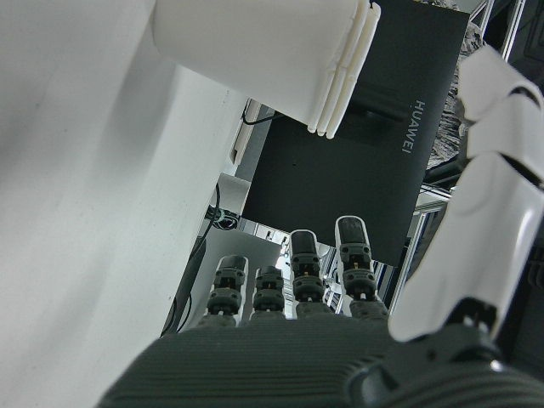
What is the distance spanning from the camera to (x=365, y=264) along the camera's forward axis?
0.209 metres

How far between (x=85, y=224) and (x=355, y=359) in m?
0.195

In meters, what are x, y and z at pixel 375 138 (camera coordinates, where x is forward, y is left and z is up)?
(0.756, -0.195, 0.130)

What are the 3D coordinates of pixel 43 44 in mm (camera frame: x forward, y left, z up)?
(147, 86, 61)

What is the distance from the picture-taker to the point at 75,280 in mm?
236

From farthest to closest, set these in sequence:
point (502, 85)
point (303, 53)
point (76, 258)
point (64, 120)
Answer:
point (76, 258) > point (303, 53) > point (64, 120) > point (502, 85)

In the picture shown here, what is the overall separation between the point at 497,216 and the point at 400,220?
2.293 feet

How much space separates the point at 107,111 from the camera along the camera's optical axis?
0.679 feet

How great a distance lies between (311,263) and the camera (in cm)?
22.4

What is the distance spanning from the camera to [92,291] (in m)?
0.266

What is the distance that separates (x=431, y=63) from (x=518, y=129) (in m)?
0.787

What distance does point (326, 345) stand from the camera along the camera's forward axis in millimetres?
83

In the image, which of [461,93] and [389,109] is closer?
[461,93]

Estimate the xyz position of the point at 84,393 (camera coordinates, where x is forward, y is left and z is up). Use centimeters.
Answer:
(32.0, 15.4, -15.2)

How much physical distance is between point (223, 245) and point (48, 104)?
0.750 meters

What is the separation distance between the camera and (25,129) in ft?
0.501

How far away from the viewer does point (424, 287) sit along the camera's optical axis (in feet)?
0.249

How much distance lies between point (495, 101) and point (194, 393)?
0.086m

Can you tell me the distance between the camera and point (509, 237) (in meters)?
0.070

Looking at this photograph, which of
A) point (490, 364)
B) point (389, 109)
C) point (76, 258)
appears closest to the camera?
point (490, 364)

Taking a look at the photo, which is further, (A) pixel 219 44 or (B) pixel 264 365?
(A) pixel 219 44

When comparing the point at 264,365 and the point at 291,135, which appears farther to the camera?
the point at 291,135

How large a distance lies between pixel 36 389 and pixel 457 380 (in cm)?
25.8
